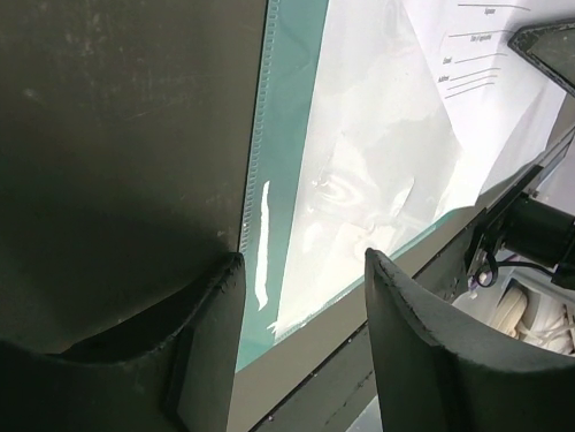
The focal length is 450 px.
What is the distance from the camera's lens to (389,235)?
0.827 feet

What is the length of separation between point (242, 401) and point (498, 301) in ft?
2.577

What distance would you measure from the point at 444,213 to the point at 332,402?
0.151 meters

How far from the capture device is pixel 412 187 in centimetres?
24.4

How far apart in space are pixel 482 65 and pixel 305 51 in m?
0.156

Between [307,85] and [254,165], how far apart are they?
3.0cm

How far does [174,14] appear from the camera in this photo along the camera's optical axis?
0.093 m

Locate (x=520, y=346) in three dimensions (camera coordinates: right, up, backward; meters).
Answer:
(0.034, -0.019, -0.066)

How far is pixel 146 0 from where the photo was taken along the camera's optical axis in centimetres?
8.7

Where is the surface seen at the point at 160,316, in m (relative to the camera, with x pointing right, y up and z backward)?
(-0.026, -0.020, -0.092)

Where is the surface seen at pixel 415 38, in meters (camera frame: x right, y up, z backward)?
(0.051, 0.070, -0.174)

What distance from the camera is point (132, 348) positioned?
73mm

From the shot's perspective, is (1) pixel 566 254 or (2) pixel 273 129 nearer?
(2) pixel 273 129

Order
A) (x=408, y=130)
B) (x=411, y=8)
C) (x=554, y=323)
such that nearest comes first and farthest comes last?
(x=411, y=8), (x=408, y=130), (x=554, y=323)

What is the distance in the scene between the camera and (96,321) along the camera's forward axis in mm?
116

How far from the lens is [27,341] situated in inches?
4.07

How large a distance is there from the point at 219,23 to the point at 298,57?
0.032 metres

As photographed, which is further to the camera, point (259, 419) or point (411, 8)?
point (259, 419)

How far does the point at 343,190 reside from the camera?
18.6 cm

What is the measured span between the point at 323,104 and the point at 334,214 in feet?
0.183

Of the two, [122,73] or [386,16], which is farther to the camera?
[386,16]

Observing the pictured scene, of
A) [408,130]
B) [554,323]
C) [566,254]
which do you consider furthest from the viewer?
[554,323]

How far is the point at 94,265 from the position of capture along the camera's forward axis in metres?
0.108
